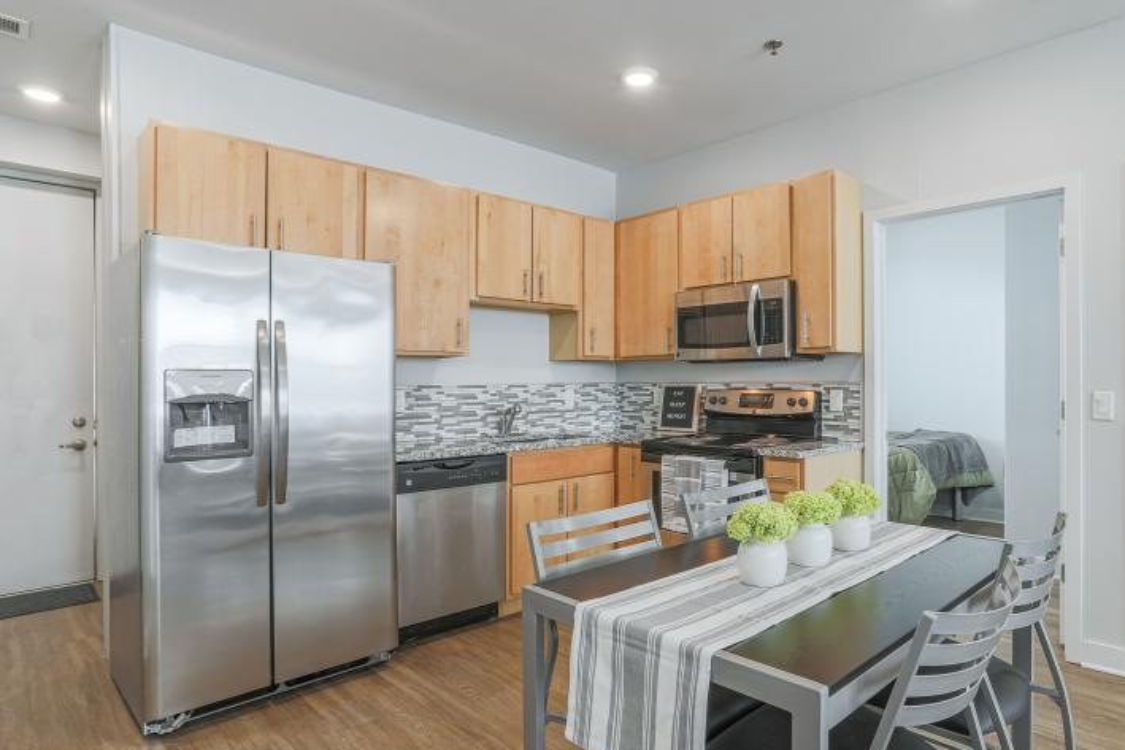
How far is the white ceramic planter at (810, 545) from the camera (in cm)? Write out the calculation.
Edge pixels: (787, 545), (833, 545)
Physical size ~ 11.7 cm
Size in pixels = 833 - 787 = 46 px
Focal length ~ 690 px
Distance = focal length * physical size / size in pixels = 690 * 11.7 / 46 = 175.5 cm
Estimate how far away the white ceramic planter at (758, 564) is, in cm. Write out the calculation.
Edge pixels: (736, 562), (788, 562)
Physical size ~ 12.2 cm
Size in pixels = 788 - 736 = 52 px
Distance = focal length * physical size / size in pixels = 690 * 12.2 / 52 = 161.9 cm
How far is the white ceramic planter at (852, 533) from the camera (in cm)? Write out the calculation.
Edge pixels: (832, 532), (872, 532)
Physical size ~ 11.1 cm
Size in pixels = 872 - 832 = 40 px
Distance = focal length * physical size / size in pixels = 690 * 11.1 / 40 = 191.5 cm
